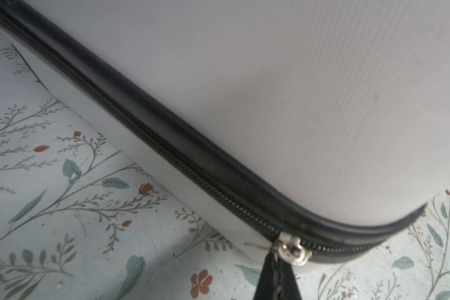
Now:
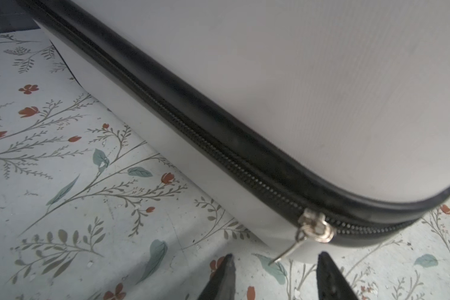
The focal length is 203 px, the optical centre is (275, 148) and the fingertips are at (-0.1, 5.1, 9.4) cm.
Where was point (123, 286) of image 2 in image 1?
out of view
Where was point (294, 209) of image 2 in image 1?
[270, 232]
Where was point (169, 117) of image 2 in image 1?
[141, 136]
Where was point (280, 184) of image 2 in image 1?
[257, 208]
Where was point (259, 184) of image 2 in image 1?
[236, 208]
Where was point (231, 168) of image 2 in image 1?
[207, 190]
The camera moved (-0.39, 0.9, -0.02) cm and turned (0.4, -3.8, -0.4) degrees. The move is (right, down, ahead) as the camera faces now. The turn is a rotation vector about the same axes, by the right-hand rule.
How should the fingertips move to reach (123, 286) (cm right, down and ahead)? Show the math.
In image 1: out of view, so can't triangulate
Estimated depth ≈ 14.0 cm
Right of the camera ≈ -10.6 cm
Down from the camera ≈ 9.0 cm
From the fingertips = (right, down, depth) - fingertips = (-10.6, 9.0, 14.0) - (-0.1, 5.1, 9.4) = (-10.5, 3.9, 4.6) cm
Would the fingertips close on that exact spot? no
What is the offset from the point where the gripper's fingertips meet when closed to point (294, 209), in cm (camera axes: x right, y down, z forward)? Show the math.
In image 1: (270, 232)
Lens distortion: small
With the camera's turn undone = (270, 232) rotated by (-0.4, 3.8, 0.4) degrees = (283, 234)
Parallax in y = 234 - 209 = 25 px
Pixels from centre = 234 - 148 = 86 px
Depth = (focal length * move down - pixels from centre * move ahead) / parallax = (203 * 0.9 - 86 * (-0.02)) / 25 = (182.7 - (-1.72)) / 25 = 184.42 / 25 = 7.4 cm
Right of the camera = (x - centre x) * depth / focal length = (294 - 275) * 7.4 / 203 = 0.7 cm
Down from the camera = (y - centre y) * depth / focal length = (209 - 148) * 7.4 / 203 = 2.2 cm
From the fingertips = (right, down, depth) - fingertips = (0.7, 2.2, 7.4) - (-0.1, 5.1, 9.4) = (0.8, -2.9, -2.0) cm
Would the fingertips close on that exact spot? no
